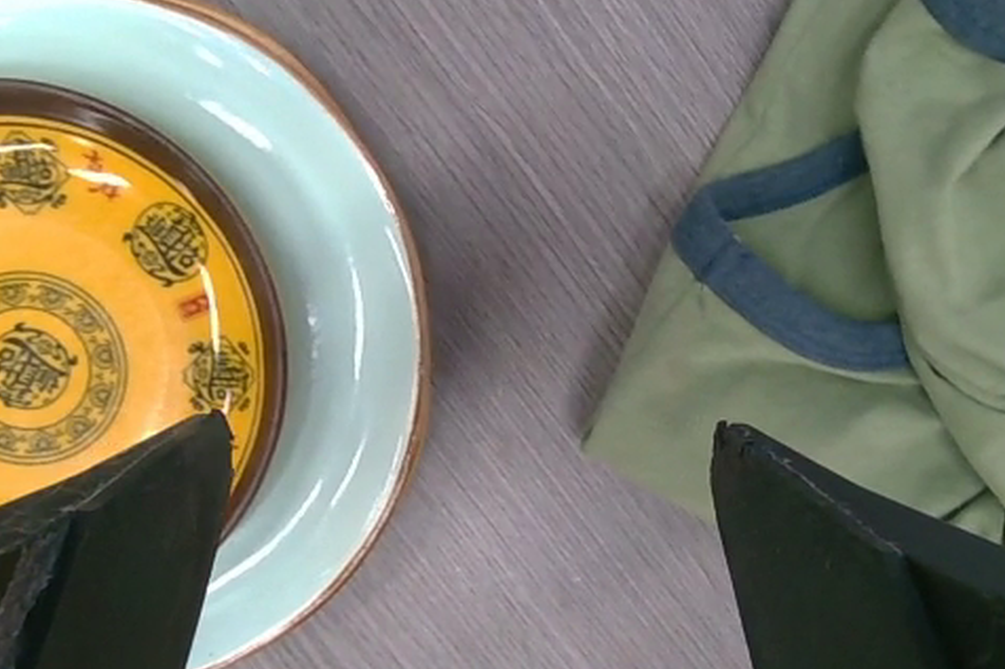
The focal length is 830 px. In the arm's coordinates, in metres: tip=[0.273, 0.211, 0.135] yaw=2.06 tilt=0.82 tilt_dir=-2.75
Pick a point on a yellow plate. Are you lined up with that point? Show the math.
Yellow plate: pixel (36, 288)
Where the gripper would land, going straight down: (439, 384)
Offset right in the picture ≈ -0.113 m
Offset up in the picture ≈ 0.028 m
Picture right, in the arm's axes = (cos(yaw), sin(yaw)) = (cos(2.06), sin(2.06)) = (-0.470, 0.883)
Picture up, in the arm's axes = (-sin(yaw), cos(yaw)) = (-0.883, -0.470)
Move = offset right * picture right + offset up * picture up = -0.113 * (-0.470, 0.883) + 0.028 * (-0.883, -0.470) = (0.028, -0.113) m
New position = tip + move = (0.273, 0.211) + (0.028, -0.113) = (0.301, 0.098) m
Distance to move = sqrt(0.028^2 + (-0.113)^2) = 0.116 m
Lined up (within 0.02 m)? 0.116 >= 0.02, so no
